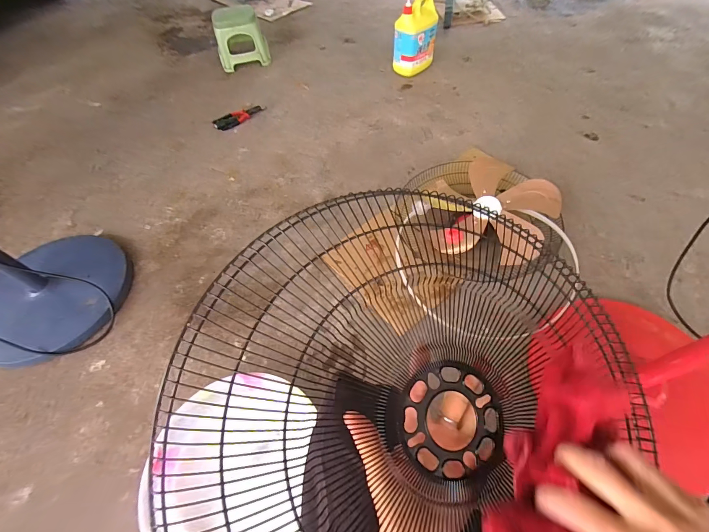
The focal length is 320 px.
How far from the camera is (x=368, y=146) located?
1.28 meters

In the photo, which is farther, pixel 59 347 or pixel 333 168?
pixel 333 168

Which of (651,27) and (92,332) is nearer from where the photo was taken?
(92,332)

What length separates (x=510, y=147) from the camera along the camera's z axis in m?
1.23

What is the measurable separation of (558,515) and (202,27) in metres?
2.84

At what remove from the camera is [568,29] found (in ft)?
5.90

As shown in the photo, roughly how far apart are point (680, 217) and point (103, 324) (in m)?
1.74

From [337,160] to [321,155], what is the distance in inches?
2.90

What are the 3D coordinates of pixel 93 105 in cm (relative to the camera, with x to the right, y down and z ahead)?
(-133.0, -81.9, 161.6)

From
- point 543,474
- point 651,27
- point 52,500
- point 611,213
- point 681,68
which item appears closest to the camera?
point 543,474

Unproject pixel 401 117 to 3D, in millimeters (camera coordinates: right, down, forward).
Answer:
(206, -650, 1386)

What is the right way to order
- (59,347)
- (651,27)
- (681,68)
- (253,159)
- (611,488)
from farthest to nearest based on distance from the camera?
(651,27) → (681,68) → (253,159) → (59,347) → (611,488)

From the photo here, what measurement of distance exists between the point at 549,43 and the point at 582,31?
20.1 centimetres

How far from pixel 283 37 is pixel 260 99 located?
72.2 cm

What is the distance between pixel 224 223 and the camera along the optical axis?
1101 millimetres

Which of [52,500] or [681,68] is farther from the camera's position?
[681,68]

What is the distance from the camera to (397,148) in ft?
4.17

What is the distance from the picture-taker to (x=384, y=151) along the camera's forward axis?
124.9 centimetres

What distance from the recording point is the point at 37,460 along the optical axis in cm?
68.9

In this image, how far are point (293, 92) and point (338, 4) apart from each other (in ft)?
3.56

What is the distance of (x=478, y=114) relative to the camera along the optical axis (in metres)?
1.38

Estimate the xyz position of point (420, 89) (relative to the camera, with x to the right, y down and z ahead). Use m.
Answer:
(0.317, -0.841, 1.512)

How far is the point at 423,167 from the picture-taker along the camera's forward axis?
1214 mm
